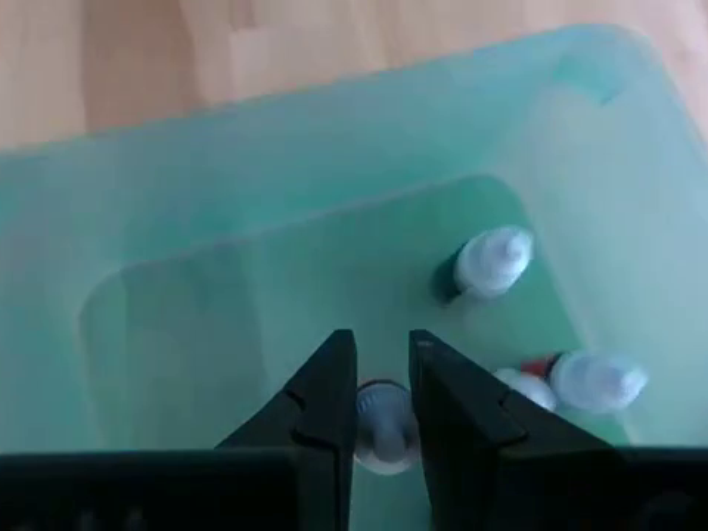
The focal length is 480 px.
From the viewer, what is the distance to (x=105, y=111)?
174mm

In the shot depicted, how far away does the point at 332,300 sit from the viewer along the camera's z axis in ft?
0.550

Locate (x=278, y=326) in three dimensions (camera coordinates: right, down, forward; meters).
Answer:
(-0.026, 0.021, 0.162)

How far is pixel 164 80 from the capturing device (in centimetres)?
18.1

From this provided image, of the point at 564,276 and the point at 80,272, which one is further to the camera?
the point at 564,276

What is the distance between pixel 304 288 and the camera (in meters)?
0.167

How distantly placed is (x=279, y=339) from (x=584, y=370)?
3.68 inches

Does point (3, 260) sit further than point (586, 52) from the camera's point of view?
No

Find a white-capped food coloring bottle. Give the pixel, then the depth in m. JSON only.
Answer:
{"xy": [379, 425], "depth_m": 0.092}

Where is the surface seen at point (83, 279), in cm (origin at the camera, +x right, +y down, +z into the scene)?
(-9.1, 0.5, 15.7)

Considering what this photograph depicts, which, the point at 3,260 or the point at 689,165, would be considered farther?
the point at 689,165

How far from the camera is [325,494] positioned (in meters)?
0.054

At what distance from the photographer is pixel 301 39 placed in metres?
0.195

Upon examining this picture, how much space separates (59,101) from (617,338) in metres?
0.224

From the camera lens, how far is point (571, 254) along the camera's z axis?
186 millimetres

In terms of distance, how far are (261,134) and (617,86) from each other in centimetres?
15.6

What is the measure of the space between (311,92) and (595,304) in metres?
0.136

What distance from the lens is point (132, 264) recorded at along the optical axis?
0.526 feet
